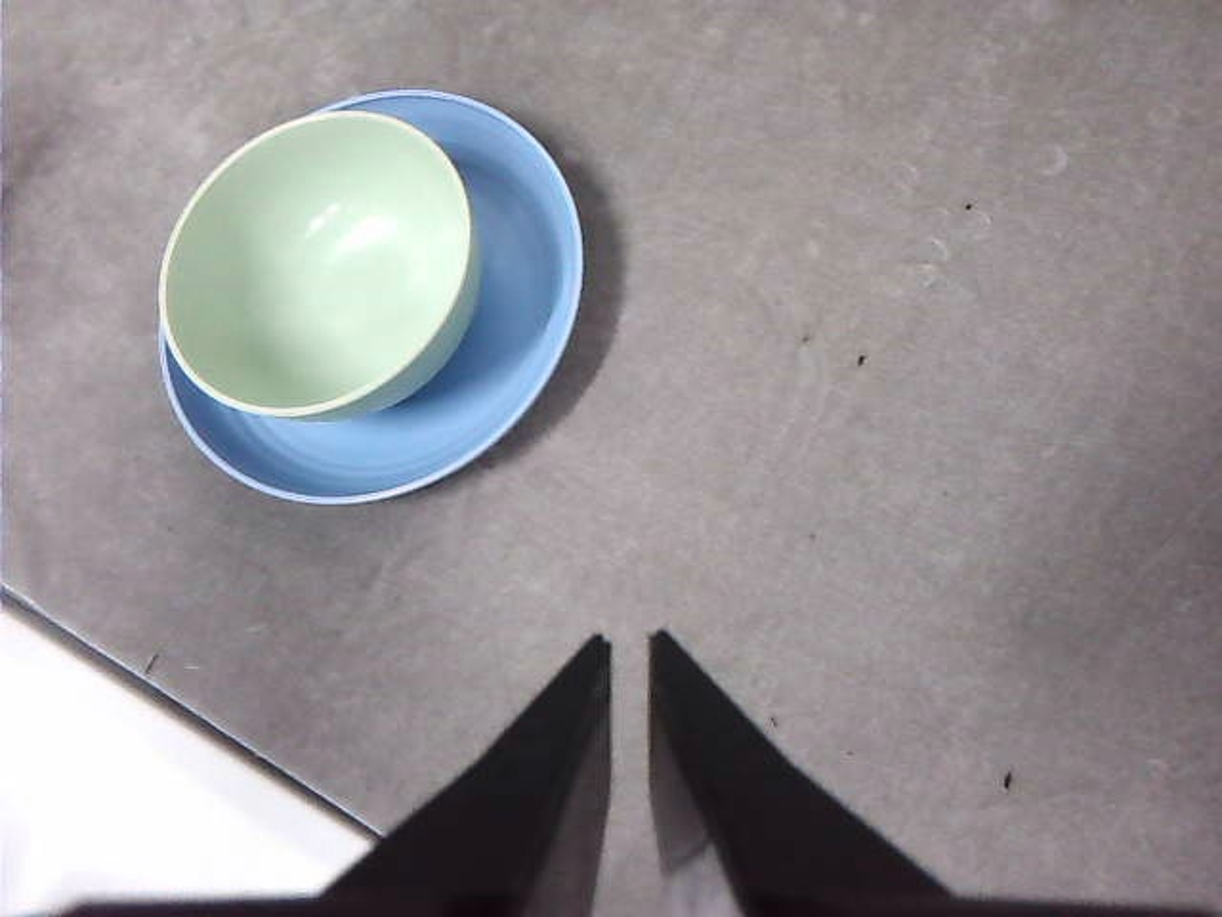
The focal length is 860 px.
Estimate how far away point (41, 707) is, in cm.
38.0
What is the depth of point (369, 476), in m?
0.370
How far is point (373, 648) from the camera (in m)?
0.361
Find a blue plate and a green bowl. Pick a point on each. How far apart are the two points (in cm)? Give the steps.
Blue plate: at (375, 457), depth ≈ 37.8 cm
Green bowl: at (319, 266), depth ≈ 41.0 cm
Difference in the image plane ≈ 9.7 cm
Depth difference = 41.0 − 37.8 = 3.2 cm
Distance = √(difference in the image plane² + depth difference²) = √(9.7² + 3.2²) = 10.2 cm
